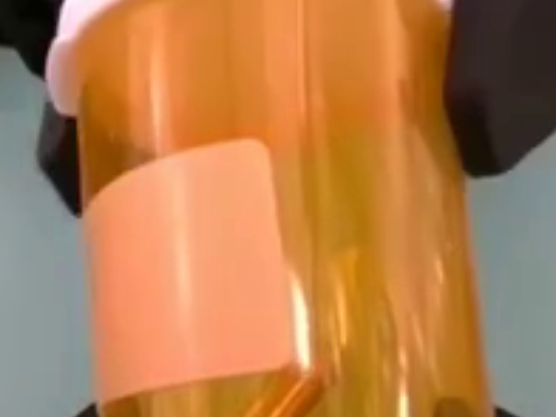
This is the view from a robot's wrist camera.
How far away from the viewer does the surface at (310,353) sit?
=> 7.8 cm
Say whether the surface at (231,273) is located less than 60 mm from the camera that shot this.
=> no
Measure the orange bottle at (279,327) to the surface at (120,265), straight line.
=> 1.7 cm
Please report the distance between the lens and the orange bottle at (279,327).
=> 7.8 cm
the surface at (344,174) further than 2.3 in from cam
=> yes
